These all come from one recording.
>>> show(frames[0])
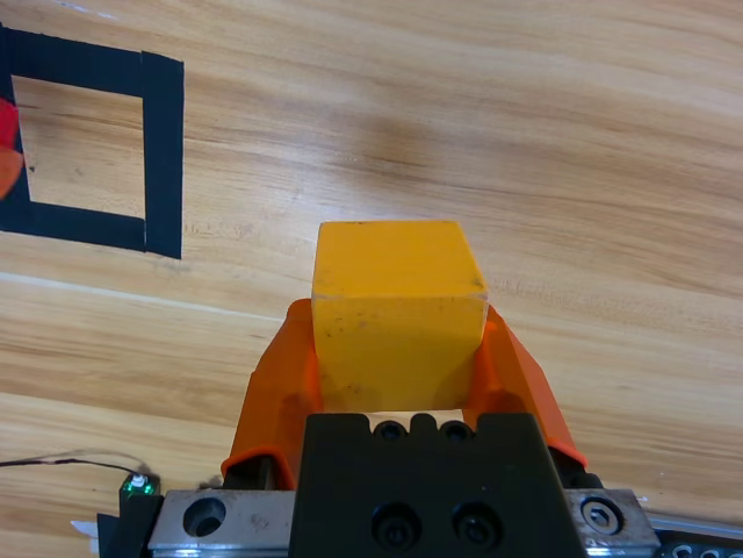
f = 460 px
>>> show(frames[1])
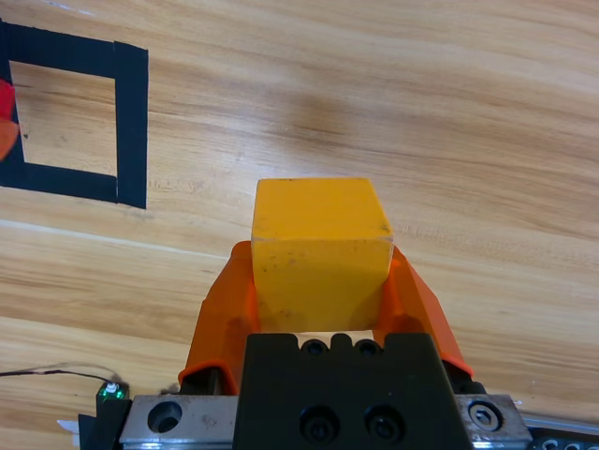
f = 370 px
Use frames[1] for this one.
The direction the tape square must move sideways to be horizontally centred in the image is right.
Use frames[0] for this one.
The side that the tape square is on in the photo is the left.
